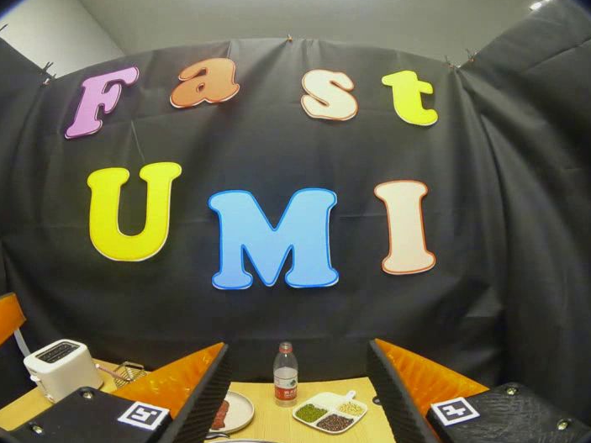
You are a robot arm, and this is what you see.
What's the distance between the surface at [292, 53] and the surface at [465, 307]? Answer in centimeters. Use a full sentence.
The actual distance between the surface at [292, 53] and the surface at [465, 307] is close to 113.7 centimeters.
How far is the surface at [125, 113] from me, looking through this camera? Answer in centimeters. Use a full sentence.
Relative to the camera, the surface at [125, 113] sits at a depth of 69.5 centimeters.
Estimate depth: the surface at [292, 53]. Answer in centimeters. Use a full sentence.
The distance between the lens and the surface at [292, 53] is 79.1 centimeters.
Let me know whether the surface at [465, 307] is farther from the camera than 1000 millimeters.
no
